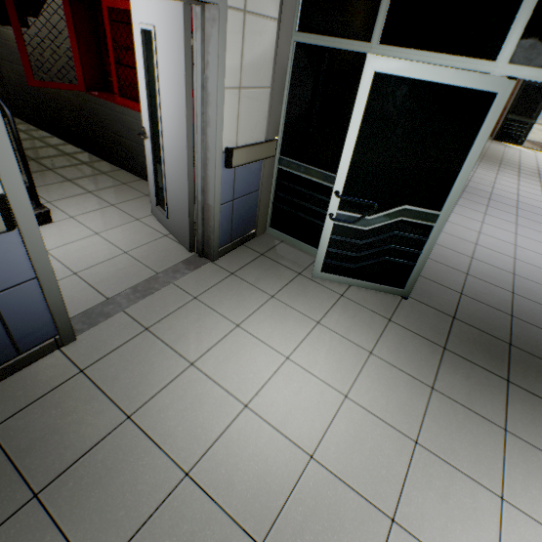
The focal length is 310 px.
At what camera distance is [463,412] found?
7.28 ft

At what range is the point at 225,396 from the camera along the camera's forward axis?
210cm

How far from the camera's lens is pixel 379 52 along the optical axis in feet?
7.89

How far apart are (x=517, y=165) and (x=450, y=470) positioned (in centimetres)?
1048

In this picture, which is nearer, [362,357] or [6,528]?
[6,528]

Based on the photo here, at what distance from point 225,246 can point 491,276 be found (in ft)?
10.6

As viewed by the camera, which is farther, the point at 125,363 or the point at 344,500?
the point at 125,363

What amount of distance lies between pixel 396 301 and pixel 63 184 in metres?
4.50

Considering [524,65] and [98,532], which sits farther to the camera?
[524,65]

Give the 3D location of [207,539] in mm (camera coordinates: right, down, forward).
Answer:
(-298, 1272, 1520)

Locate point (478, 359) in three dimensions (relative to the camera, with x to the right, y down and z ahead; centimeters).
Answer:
(177, 76, 264)

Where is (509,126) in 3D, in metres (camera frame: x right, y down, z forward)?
(9.45, -5.72, 11.98)

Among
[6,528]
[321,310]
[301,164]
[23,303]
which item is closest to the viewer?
[6,528]

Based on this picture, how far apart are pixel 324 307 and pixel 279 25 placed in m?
2.46

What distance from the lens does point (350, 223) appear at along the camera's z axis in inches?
108

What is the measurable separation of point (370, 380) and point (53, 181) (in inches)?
184

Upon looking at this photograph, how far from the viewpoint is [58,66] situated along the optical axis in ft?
15.7

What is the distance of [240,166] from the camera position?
3.01 metres

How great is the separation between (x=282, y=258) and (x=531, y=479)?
2.60 m

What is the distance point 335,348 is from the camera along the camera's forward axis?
8.39 feet

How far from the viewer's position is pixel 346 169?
8.47 ft

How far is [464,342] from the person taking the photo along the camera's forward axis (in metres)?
2.79

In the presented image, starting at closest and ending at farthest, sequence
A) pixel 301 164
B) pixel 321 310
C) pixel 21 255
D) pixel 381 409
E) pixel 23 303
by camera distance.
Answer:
1. pixel 21 255
2. pixel 23 303
3. pixel 381 409
4. pixel 321 310
5. pixel 301 164
